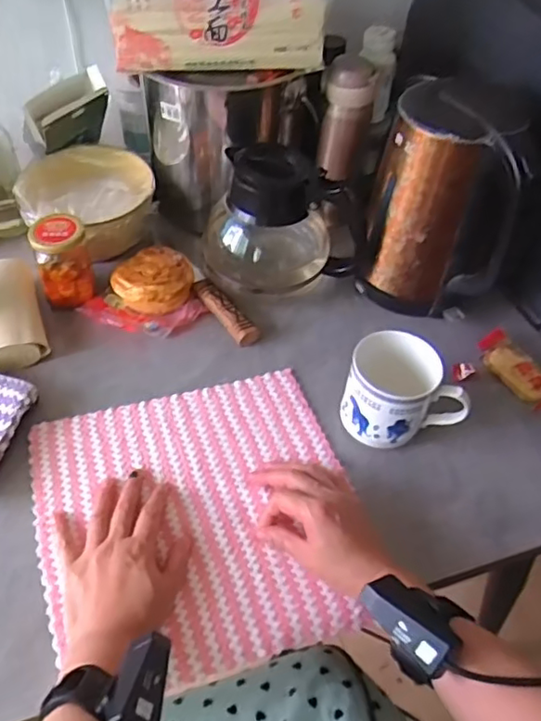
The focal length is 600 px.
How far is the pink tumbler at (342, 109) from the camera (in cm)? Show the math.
Edge pixels: (354, 54), (337, 181)
True size ≈ 16.1 cm
Size in pixels = √((354 − 337)² + (181 − 54)²) = 128 px
Distance from the camera = focal length × true size / size in pixels = 600 × 16.1 / 128 = 75.5 cm
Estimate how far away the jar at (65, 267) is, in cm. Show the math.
Edge pixels: (51, 214), (75, 308)
True size ≈ 11.7 cm
Size in pixels = √((75 − 51)² + (308 − 214)²) = 97 px
Distance from the camera = focal length × true size / size in pixels = 600 × 11.7 / 97 = 72.4 cm
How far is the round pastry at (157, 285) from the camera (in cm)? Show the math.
Edge pixels: (109, 280), (194, 280)
True size ≈ 10.6 cm
Size in pixels = 194 − 109 = 85 px
Distance from the camera = focal length × true size / size in pixels = 600 × 10.6 / 85 = 74.8 cm
